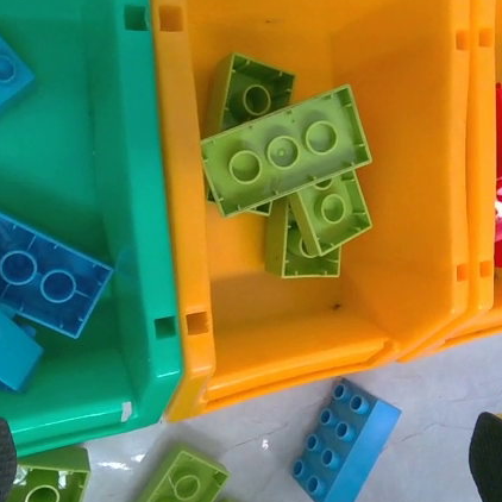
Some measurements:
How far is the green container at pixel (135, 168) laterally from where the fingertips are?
left by 3.0 cm
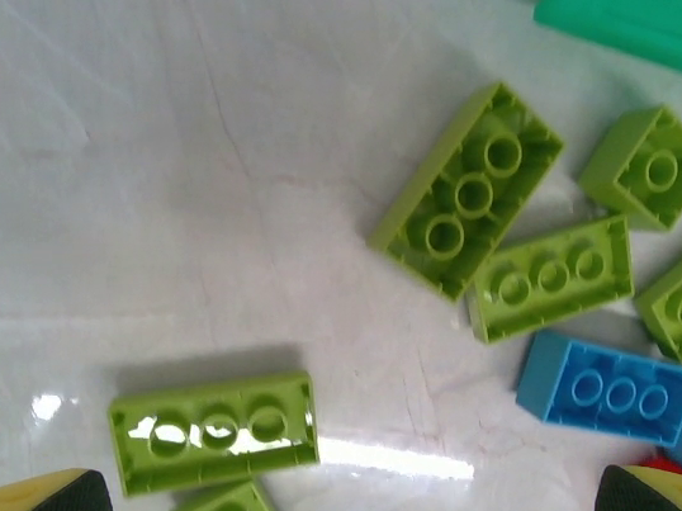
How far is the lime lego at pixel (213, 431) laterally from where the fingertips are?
left by 4.6 cm
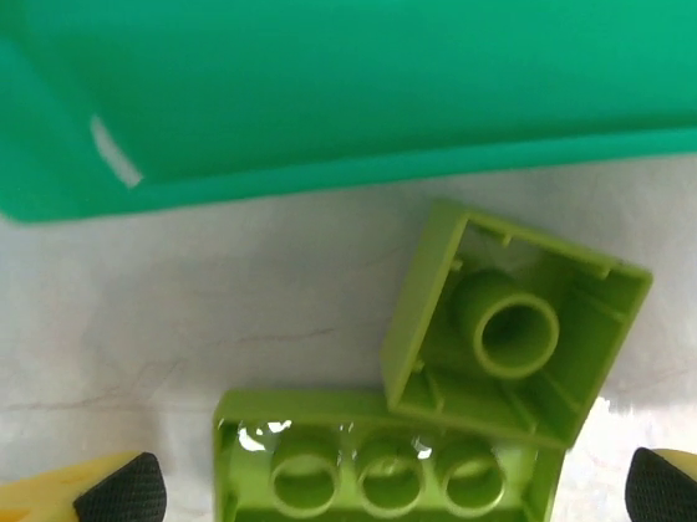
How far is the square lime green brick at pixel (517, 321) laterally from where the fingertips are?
right by 2.0 cm
